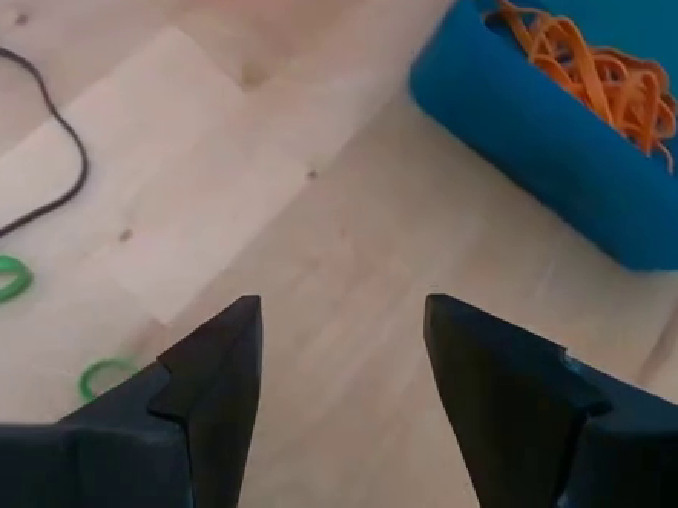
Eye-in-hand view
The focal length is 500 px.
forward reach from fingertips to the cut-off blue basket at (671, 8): 18 centimeters
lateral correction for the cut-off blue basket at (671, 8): Right
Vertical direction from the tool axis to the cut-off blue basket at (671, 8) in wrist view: Up
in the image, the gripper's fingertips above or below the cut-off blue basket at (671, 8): Below
